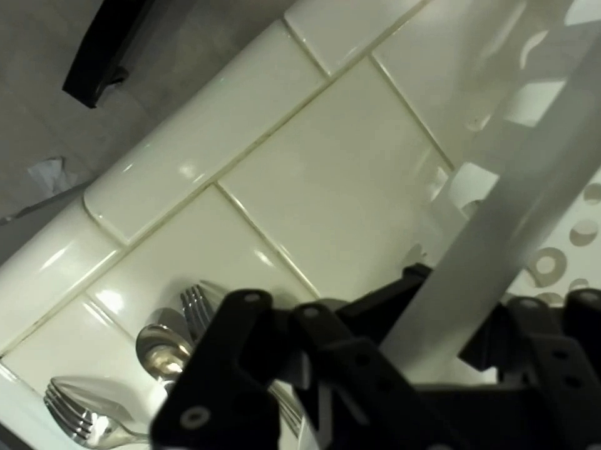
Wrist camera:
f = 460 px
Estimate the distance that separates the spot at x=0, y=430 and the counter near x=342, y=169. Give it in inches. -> 12.0 inches
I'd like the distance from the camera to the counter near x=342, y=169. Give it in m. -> 0.262 meters
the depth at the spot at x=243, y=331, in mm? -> 114 millimeters
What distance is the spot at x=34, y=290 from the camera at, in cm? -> 29.8 centimeters
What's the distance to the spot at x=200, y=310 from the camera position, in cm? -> 28.4 centimeters
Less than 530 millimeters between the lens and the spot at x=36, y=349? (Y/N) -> Y
